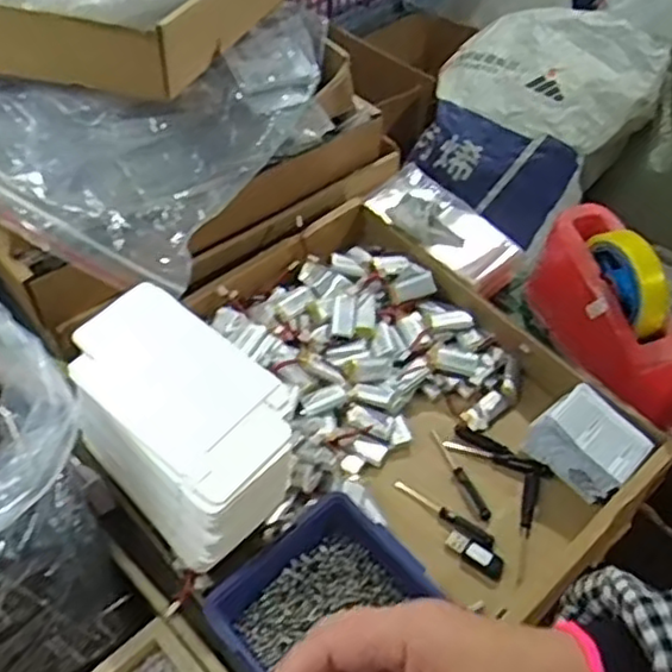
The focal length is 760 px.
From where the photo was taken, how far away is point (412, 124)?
1.51 m

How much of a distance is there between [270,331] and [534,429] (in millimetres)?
234

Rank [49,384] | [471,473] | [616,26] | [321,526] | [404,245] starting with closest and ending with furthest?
1. [49,384]
2. [321,526]
3. [471,473]
4. [404,245]
5. [616,26]

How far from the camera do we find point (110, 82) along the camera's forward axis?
58.4 cm

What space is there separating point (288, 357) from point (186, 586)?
19.6 cm

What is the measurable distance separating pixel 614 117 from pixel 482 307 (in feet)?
2.60

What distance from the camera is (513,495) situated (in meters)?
0.61

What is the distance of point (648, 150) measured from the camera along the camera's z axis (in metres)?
1.35

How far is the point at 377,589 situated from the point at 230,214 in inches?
16.43

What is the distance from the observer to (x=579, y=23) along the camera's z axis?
1.31 metres

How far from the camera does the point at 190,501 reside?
0.48 metres

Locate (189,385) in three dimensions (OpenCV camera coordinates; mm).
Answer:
(-99, 34, 529)

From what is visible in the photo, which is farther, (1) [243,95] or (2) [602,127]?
(2) [602,127]

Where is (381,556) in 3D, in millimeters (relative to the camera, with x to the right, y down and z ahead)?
(32, 152, 539)

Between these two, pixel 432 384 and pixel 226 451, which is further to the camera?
pixel 432 384

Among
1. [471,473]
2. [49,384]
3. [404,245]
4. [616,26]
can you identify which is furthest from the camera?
[616,26]

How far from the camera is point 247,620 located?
1.701 ft

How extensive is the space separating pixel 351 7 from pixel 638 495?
4.625 ft

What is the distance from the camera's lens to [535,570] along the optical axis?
0.57m

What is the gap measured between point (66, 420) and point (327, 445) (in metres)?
0.20

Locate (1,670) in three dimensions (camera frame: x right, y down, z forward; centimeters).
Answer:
(-19.3, 19.3, 46.7)

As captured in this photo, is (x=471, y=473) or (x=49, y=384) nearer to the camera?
(x=49, y=384)

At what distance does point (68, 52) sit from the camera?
57.4cm
